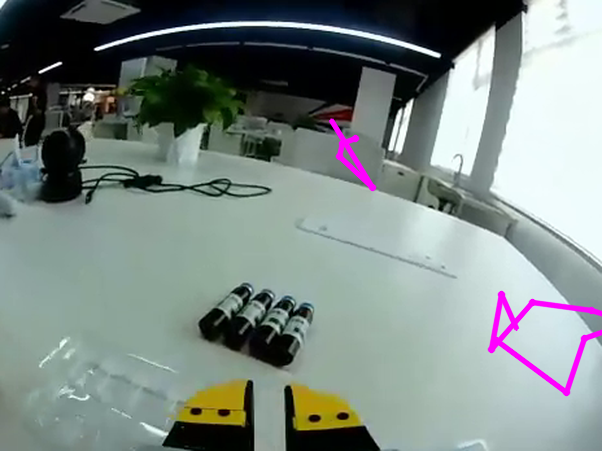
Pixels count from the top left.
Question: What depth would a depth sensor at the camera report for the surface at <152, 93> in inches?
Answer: Around 24.3 inches

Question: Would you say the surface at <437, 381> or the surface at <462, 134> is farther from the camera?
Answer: The surface at <462, 134>

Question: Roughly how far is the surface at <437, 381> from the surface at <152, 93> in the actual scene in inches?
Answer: Around 33.3 inches

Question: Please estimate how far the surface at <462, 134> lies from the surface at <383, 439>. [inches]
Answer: Around 151.6 inches

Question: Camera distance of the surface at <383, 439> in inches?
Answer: Around 5.4 inches

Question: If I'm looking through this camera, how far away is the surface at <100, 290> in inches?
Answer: Around 8.1 inches

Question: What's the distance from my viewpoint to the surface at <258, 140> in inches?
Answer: Around 165.9 inches

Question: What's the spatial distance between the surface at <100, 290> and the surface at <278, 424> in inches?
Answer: Around 7.9 inches

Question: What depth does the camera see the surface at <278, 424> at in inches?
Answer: Around 5.4 inches

